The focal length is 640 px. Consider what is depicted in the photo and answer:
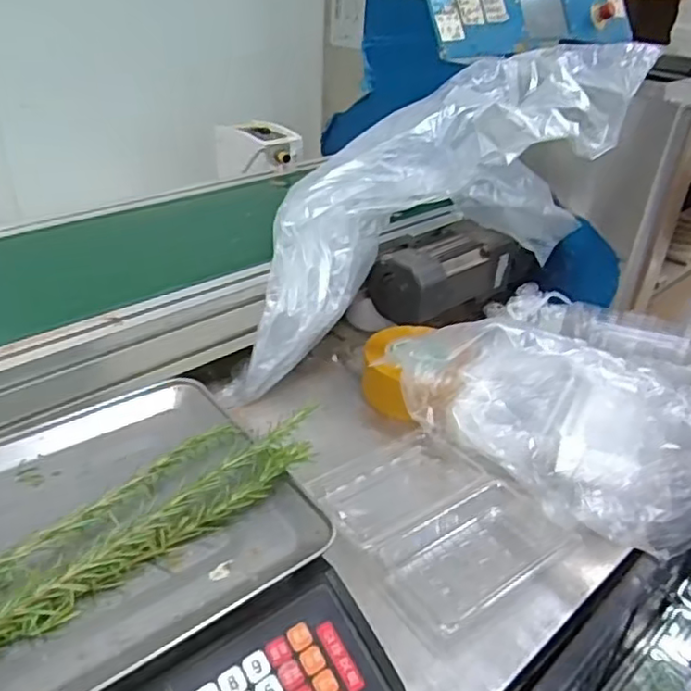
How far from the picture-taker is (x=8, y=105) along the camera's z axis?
5.631 ft

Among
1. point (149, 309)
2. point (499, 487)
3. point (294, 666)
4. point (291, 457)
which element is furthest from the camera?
point (149, 309)

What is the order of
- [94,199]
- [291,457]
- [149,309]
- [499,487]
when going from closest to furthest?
[291,457], [499,487], [149,309], [94,199]

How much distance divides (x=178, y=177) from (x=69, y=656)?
71.96 inches

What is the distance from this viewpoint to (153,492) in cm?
48.4

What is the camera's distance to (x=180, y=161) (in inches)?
78.76

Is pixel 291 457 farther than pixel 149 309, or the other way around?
pixel 149 309

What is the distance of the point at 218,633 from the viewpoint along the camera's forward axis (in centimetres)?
41.7

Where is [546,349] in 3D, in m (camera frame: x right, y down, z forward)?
(0.199, 0.004, 0.633)

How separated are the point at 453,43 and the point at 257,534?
86.1cm

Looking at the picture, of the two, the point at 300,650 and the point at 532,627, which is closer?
the point at 300,650

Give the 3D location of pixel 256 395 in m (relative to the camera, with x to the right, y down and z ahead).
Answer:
(-0.104, 0.058, 0.744)

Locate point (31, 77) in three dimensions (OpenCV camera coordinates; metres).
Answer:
(-0.849, -0.726, 1.724)

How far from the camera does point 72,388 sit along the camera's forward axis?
0.64 m

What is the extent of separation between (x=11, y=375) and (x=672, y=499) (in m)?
0.60

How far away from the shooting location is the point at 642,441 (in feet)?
2.00

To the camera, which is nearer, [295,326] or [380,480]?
[380,480]

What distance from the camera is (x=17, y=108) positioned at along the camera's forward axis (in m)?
1.73

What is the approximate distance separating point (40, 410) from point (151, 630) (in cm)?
31.5

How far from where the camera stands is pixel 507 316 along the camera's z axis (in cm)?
91.5

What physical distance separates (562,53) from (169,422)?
756 mm

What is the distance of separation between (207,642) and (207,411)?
0.20 meters

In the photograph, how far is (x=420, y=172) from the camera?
0.75 metres
